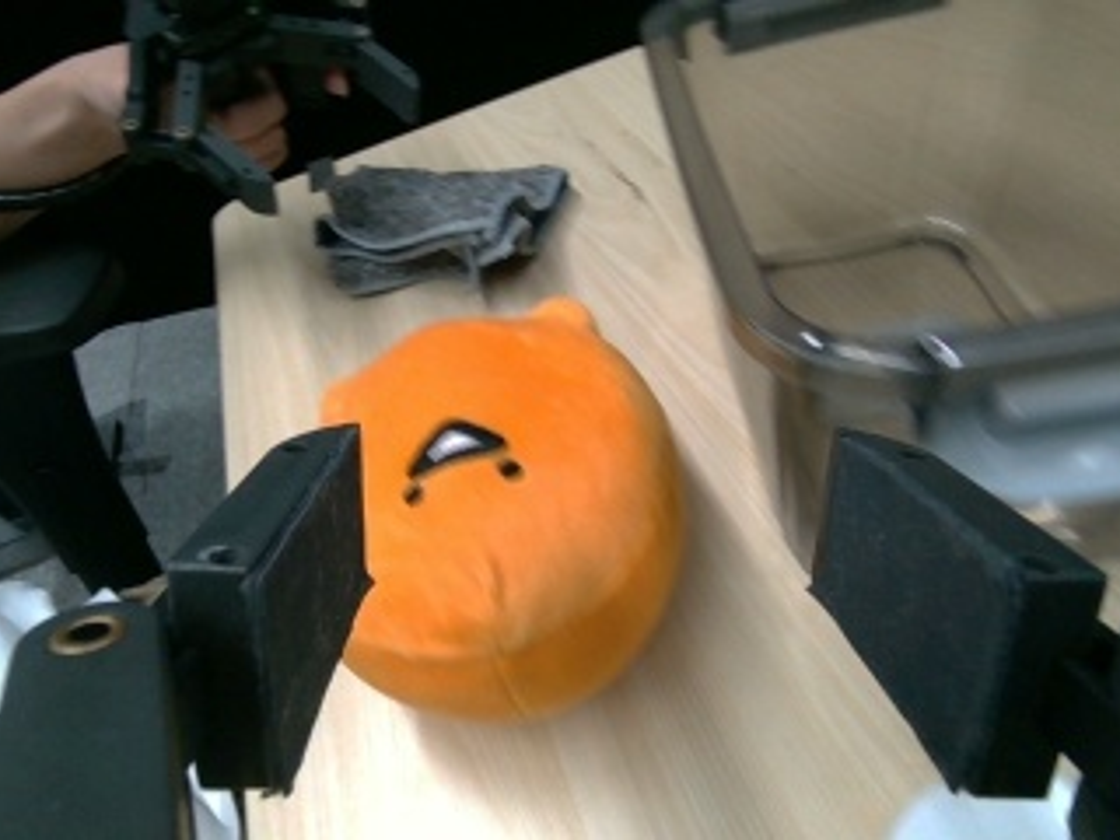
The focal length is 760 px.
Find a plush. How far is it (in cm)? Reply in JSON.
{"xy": [519, 456], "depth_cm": 20.4}
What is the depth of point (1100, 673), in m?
0.065
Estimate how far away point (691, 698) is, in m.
0.247
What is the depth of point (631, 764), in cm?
23.8
